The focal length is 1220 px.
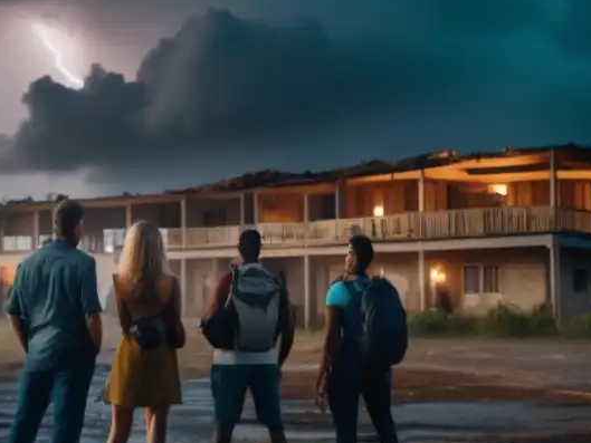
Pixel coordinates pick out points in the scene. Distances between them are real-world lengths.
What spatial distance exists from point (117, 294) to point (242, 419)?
6897 mm

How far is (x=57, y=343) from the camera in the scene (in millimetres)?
7131

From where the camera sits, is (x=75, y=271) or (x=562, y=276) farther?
(x=562, y=276)

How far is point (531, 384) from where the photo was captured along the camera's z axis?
723 inches

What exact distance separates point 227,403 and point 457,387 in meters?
10.6

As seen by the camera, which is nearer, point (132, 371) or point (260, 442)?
point (132, 371)

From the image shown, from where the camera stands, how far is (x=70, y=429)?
709 cm

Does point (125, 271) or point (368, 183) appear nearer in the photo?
point (125, 271)

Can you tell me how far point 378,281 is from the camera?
8.31 meters

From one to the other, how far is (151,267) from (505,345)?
23.0m

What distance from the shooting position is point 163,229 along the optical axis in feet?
155

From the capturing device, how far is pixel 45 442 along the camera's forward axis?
36.5 feet

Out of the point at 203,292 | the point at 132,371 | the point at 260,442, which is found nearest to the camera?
the point at 132,371

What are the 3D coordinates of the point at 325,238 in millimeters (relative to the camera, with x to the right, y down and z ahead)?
(979, 544, 39912)

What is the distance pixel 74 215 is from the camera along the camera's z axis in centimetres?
735

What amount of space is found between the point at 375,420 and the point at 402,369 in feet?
43.8

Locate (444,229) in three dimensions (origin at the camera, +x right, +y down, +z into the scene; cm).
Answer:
(443, 23, 3662)

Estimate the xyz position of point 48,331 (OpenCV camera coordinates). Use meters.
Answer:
(-1.46, 0.65, 7.18)

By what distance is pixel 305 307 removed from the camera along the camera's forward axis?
4086 centimetres

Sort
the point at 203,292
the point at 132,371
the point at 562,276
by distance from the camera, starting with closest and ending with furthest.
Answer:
the point at 132,371 < the point at 562,276 < the point at 203,292

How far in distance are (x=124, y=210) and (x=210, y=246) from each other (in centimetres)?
852

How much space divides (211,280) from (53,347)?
124 ft

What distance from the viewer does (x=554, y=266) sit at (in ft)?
111
